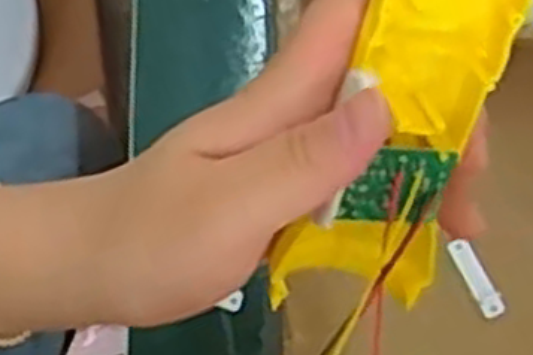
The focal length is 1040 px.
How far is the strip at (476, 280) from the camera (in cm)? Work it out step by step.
Edge pixels: (453, 240), (498, 318)
Real size ≈ 4.0 cm
Apparent size = √((498 - 453)² + (318 - 240)²) = 90 px
Distance from the camera = focal length · real size / apparent size = 1040 · 4.0 / 90 = 46.2 cm
